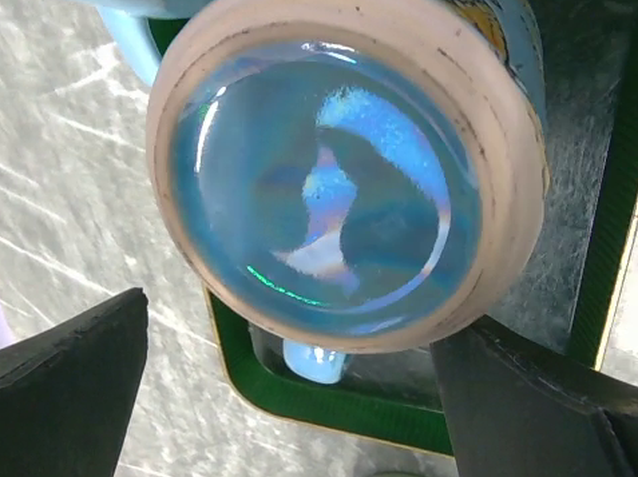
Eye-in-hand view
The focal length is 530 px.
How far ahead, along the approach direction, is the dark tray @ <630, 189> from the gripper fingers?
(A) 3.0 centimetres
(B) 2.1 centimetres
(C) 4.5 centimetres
C
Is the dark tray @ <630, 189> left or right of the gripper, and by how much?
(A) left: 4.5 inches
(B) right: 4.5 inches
B
